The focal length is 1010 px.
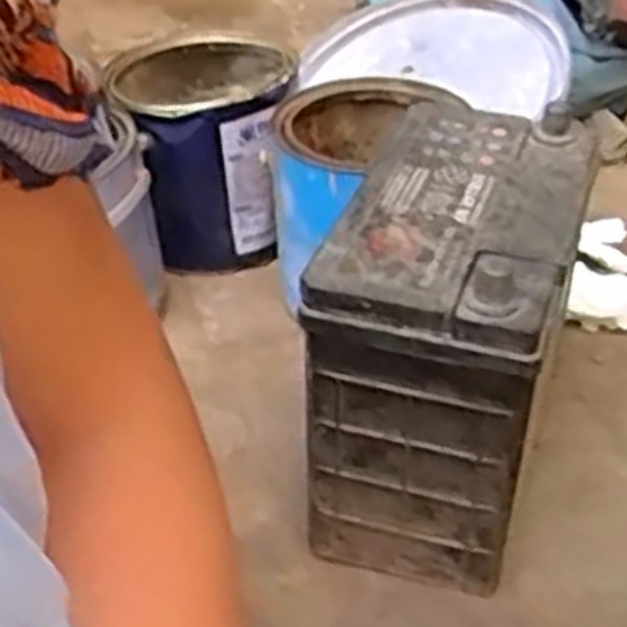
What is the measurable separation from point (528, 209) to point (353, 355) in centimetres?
13.3

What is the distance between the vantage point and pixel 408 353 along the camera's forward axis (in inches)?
19.95

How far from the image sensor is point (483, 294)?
49.3 centimetres

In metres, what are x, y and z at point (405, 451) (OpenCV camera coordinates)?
(0.051, 0.076, 0.550)

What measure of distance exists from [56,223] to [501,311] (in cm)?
28.3

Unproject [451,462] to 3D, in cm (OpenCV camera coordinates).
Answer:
(7.5, 8.1, 54.2)

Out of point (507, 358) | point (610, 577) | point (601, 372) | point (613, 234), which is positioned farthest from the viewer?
point (613, 234)

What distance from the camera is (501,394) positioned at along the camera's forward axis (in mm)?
501

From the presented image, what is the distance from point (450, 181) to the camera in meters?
0.60

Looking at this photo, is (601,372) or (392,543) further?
(601,372)

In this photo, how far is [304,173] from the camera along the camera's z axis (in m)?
0.74

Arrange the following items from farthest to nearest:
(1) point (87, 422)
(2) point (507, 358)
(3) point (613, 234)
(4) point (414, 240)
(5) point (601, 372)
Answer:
(3) point (613, 234) → (5) point (601, 372) → (4) point (414, 240) → (2) point (507, 358) → (1) point (87, 422)

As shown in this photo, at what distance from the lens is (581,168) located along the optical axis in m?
0.61

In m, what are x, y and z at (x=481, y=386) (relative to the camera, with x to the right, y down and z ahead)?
(0.084, 0.037, 0.503)

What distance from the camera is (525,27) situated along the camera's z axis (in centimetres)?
102.3

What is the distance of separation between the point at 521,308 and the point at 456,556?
0.562 ft

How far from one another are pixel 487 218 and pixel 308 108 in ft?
1.11

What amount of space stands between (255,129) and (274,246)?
10.5 cm

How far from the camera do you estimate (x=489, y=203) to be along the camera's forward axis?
1.879ft

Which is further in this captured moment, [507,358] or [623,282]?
[623,282]

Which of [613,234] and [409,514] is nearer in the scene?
[409,514]

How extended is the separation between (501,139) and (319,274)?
0.18 metres

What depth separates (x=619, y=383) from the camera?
0.75 meters
